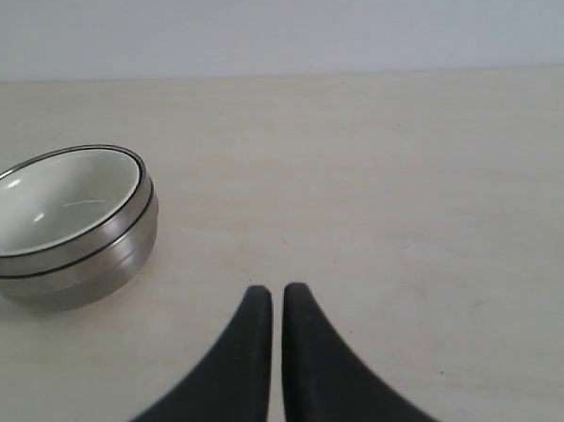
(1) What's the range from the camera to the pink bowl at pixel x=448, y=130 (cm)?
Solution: I can't see the pink bowl here.
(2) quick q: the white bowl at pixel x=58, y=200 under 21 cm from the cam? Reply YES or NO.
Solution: NO
